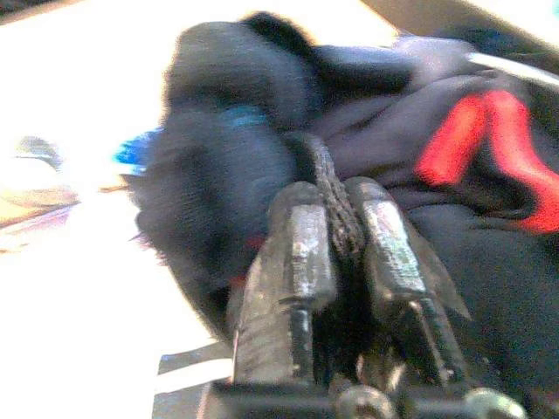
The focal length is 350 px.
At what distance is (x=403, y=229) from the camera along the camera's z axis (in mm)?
65

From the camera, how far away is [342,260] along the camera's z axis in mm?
64

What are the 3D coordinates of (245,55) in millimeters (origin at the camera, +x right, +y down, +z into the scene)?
(-12, -53, 124)

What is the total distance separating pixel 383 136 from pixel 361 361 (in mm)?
116

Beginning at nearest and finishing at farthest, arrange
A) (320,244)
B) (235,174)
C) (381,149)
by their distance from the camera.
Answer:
(320,244) → (235,174) → (381,149)

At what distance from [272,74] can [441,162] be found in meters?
0.090

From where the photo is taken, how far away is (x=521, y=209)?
0.455 feet

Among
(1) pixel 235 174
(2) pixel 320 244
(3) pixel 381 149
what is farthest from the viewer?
(3) pixel 381 149

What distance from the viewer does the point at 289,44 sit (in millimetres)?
151

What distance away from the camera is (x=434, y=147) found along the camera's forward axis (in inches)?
6.59

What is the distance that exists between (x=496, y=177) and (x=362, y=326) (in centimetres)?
11.9

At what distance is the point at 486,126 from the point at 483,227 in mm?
58

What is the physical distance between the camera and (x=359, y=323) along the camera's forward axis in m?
0.065

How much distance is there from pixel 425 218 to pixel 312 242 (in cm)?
9.7

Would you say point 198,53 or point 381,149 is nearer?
point 198,53

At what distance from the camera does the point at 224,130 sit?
11.5 centimetres

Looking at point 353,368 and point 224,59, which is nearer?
point 353,368

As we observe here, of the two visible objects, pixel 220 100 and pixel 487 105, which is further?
pixel 487 105

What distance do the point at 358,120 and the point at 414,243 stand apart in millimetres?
113

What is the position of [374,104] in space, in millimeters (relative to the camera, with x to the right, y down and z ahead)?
(46, -49, 171)

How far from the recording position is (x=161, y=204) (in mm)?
103

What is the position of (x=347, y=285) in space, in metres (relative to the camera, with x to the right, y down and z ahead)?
(0.012, 0.014, 0.064)

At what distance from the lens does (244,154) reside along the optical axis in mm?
113
